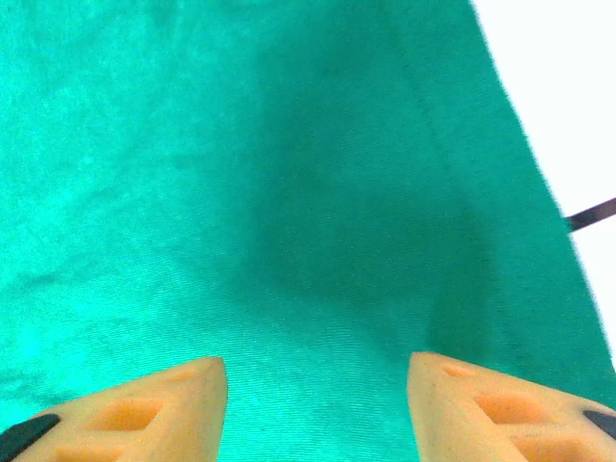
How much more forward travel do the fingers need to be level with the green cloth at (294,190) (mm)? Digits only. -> 38
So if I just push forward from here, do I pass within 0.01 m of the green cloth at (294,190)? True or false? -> false
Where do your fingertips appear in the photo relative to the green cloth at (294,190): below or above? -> below
